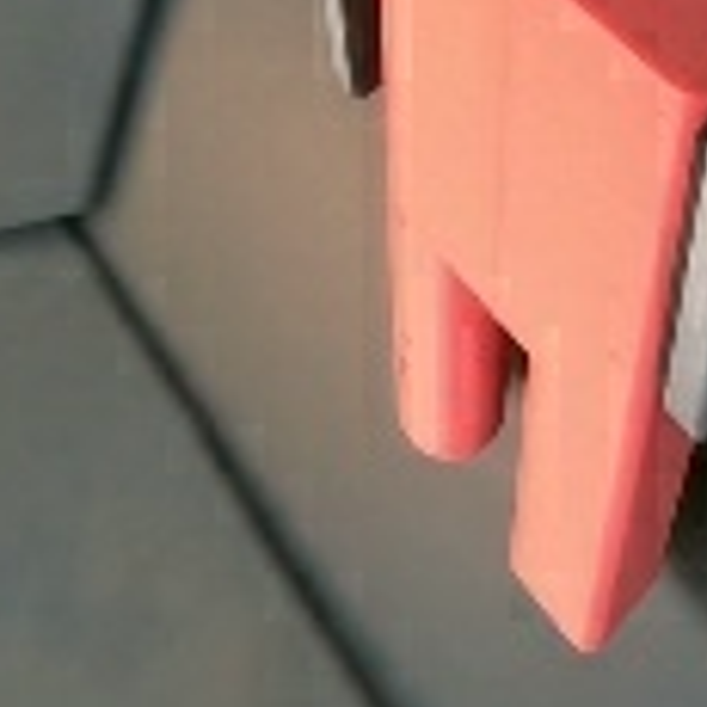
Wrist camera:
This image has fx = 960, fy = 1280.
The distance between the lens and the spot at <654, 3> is 11.6 cm.
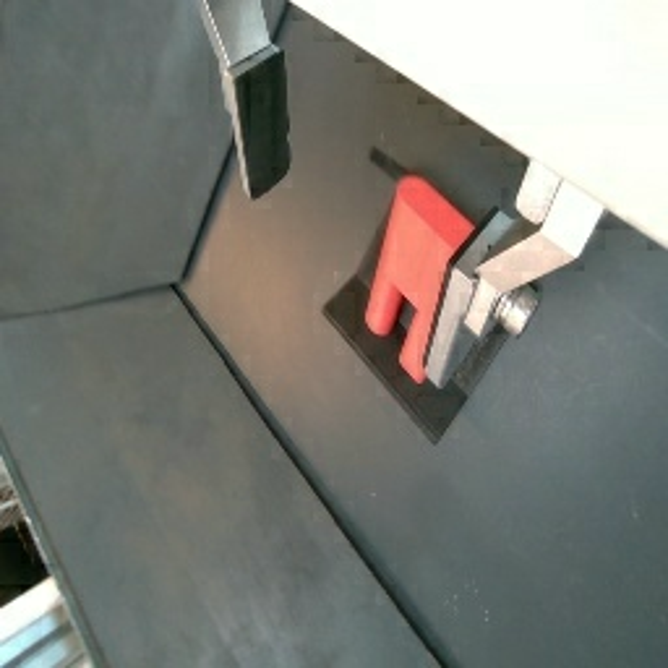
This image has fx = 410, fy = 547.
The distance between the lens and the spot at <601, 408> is 27.4 cm.
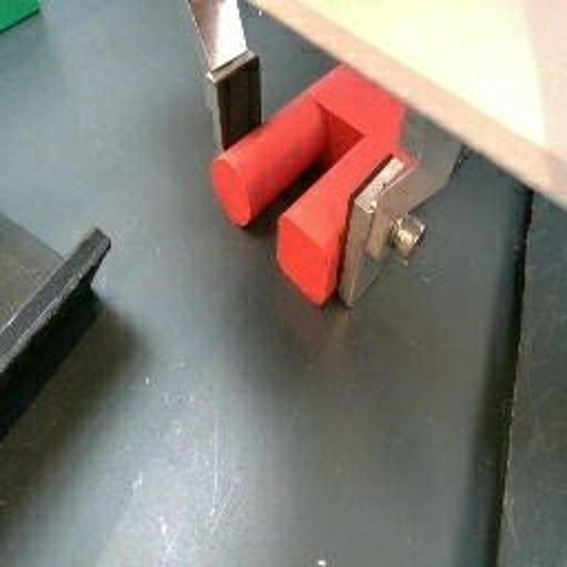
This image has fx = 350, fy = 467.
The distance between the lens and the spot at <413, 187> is 10.1 cm.
